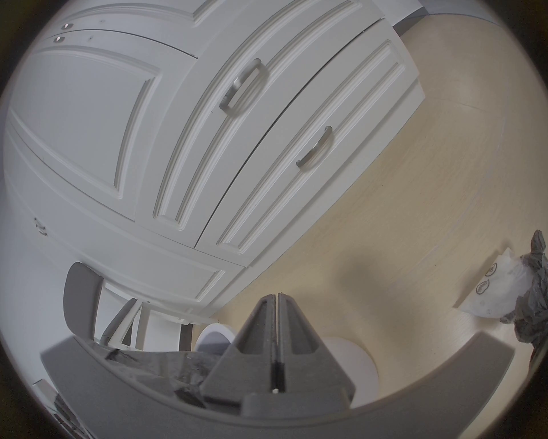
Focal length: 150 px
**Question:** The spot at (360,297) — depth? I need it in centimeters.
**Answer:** I'd estimate 24.3 centimeters.

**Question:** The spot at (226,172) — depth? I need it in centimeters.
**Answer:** I'd estimate 28.9 centimeters.

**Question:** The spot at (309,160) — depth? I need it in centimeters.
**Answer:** I'd estimate 30.8 centimeters.

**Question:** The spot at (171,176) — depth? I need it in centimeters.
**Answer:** I'd estimate 26.7 centimeters.

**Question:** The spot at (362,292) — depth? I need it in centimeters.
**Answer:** I'd estimate 24.6 centimeters.

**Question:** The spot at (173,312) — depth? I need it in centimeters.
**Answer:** I'd estimate 53.6 centimeters.

